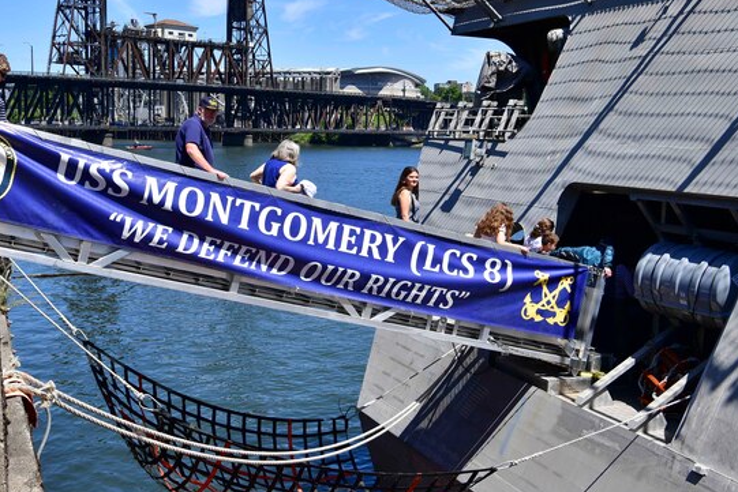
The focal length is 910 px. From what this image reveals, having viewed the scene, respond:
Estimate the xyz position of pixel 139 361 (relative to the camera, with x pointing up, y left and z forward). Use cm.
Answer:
(-249, 491, 1937)

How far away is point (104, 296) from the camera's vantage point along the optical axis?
1038 inches

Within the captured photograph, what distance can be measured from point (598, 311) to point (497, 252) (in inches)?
52.7

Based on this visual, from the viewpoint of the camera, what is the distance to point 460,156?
12786mm

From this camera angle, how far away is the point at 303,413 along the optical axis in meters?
16.1

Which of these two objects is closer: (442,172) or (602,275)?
(602,275)

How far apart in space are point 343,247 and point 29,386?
2.83 m

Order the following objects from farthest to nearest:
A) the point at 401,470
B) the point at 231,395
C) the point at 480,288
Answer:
the point at 231,395, the point at 401,470, the point at 480,288

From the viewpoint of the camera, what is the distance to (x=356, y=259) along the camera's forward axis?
7946mm

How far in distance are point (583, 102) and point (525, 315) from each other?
10.9ft

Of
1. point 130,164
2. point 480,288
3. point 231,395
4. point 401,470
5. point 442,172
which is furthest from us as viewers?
point 231,395

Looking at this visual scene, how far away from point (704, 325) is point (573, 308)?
119 centimetres

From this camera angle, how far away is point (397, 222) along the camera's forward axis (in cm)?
808

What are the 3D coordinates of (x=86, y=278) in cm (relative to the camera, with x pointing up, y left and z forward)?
(-107, 919, 2931)

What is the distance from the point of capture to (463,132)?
43.9 ft

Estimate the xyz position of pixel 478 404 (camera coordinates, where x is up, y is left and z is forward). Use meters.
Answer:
(-1.62, -1.12, 9.41)

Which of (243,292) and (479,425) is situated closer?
(243,292)

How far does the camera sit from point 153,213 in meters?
7.07

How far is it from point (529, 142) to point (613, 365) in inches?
124

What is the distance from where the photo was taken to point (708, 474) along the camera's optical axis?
6.96m

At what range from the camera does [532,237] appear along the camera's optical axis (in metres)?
9.79

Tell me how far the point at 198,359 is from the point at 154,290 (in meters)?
7.84

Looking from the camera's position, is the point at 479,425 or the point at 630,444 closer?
the point at 630,444
